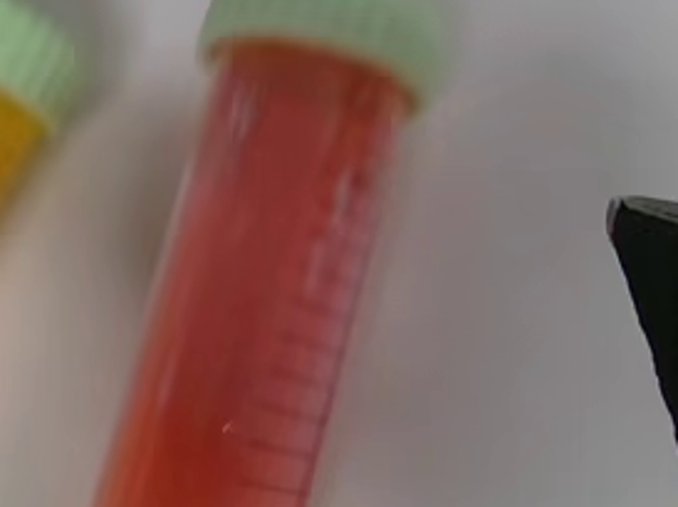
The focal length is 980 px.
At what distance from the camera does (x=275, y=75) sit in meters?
0.132

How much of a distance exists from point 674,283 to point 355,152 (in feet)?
0.162

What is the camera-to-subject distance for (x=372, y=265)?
0.147 m

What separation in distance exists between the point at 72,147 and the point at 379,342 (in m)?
0.056

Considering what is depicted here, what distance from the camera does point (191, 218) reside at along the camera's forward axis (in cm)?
13.3

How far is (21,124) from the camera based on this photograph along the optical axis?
13.5cm

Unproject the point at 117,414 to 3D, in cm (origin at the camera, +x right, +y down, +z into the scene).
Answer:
(-3.2, 2.3, 14.2)

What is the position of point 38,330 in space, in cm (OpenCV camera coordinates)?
(-4.5, 1.2, 14.4)

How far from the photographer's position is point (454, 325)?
14.3 centimetres

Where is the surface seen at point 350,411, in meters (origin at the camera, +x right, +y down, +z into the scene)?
(0.001, 0.022, 0.142)

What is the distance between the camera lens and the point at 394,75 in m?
0.134

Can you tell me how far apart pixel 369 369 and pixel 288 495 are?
23mm

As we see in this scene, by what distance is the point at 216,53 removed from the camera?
138mm

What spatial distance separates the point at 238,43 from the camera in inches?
5.28

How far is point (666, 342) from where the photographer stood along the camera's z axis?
98 mm
